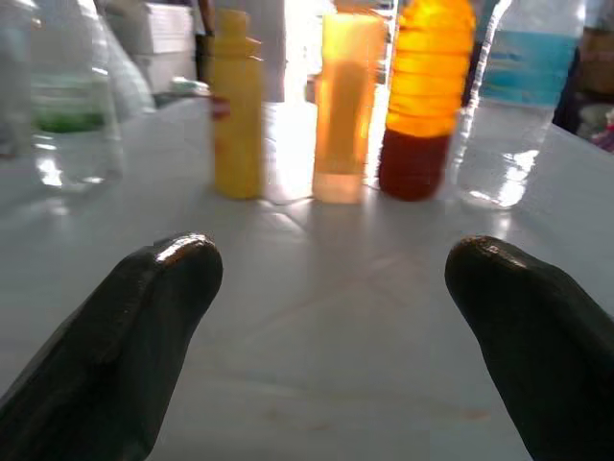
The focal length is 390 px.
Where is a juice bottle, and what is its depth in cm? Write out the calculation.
Location: (434, 45)
Opposite edges: (391, 93), (460, 103)
Size in pixels = √((460 - 391)² + (103 - 93)²) = 70 px
Actual size ≈ 6.0 cm
Distance = focal length · actual size / size in pixels = 390 · 6.0 / 70 = 33.4 cm
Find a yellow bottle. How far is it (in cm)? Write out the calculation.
Location: (235, 66)
Opposite edges: (213, 104), (261, 104)
Size in pixels = 261 - 213 = 48 px
Actual size ≈ 3.9 cm
Distance = focal length · actual size / size in pixels = 390 · 3.9 / 48 = 31.7 cm
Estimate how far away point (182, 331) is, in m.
0.084
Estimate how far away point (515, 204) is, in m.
0.361
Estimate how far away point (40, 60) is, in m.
0.290
